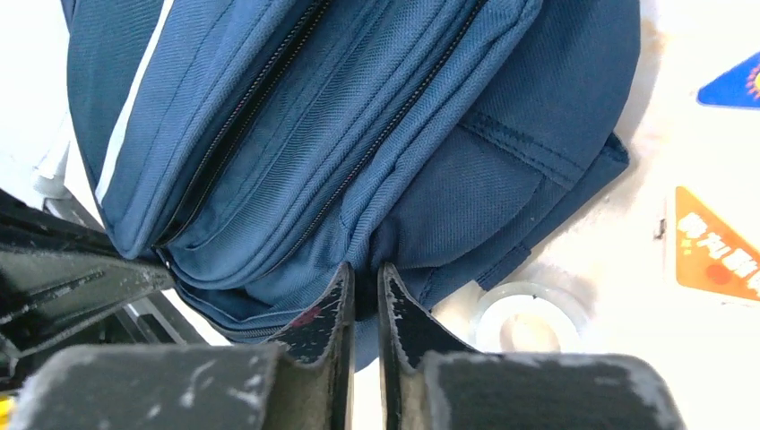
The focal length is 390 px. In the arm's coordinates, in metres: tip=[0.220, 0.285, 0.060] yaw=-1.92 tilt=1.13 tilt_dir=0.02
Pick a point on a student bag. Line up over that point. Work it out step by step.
Student bag: pixel (358, 117)
Spot straight below the gripper: (432, 271)
Error right in the image ≈ 0.021 m (measured in the arm's xy plane; from this camera angle, the point appears left of the landing spot)
Error up in the image ≈ 0.046 m
Image right, in the arm's axes = (cos(yaw), sin(yaw)) = (cos(-1.92), sin(-1.92)) = (-0.342, -0.940)
Image up, in the arm's axes = (-sin(yaw), cos(yaw)) = (0.940, -0.342)
Move = error right × image right + error up × image up = 0.021 × (-0.342, -0.940) + 0.046 × (0.940, -0.342) = (0.036, -0.035) m
Target = tip + move = (0.220, 0.285) + (0.036, -0.035) = (0.256, 0.250) m
Length of the move = √(0.036² + (-0.035)²) = 0.050 m
Already lined up (within 0.02 m)? 0.050 ≥ 0.02, so no
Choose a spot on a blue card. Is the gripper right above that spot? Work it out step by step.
Blue card: pixel (734, 85)
Spot straight below the gripper: (432, 271)
Error right in the image ≈ 0.114 m
Error up in the image ≈ 0.056 m
Image right, in the arm's axes = (cos(yaw), sin(yaw)) = (cos(-1.92), sin(-1.92)) = (-0.342, -0.940)
Image up, in the arm's axes = (-sin(yaw), cos(yaw)) = (0.940, -0.342)
Move = error right × image right + error up × image up = 0.114 × (-0.342, -0.940) + 0.056 × (0.940, -0.342) = (0.014, -0.126) m
Target = tip + move = (0.220, 0.285) + (0.014, -0.126) = (0.234, 0.159) m
Length of the move = √(0.014² + (-0.126)²) = 0.127 m
Lined up (within 0.02 m)? 0.127 ≥ 0.02, so no
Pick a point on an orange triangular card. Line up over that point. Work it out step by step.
Orange triangular card: pixel (717, 247)
Spot straight below the gripper: (432, 271)
Error right in the image ≈ 0.105 m
Error up in the image ≈ 0.007 m
Image right, in the arm's axes = (cos(yaw), sin(yaw)) = (cos(-1.92), sin(-1.92)) = (-0.342, -0.940)
Image up, in the arm's axes = (-sin(yaw), cos(yaw)) = (0.940, -0.342)
Move = error right × image right + error up × image up = 0.105 × (-0.342, -0.940) + 0.007 × (0.940, -0.342) = (-0.029, -0.101) m
Target = tip + move = (0.220, 0.285) + (-0.029, -0.101) = (0.191, 0.184) m
Length of the move = √((-0.029)² + (-0.101)²) = 0.105 m
Already lined up (within 0.02 m)? 0.105 ≥ 0.02, so no
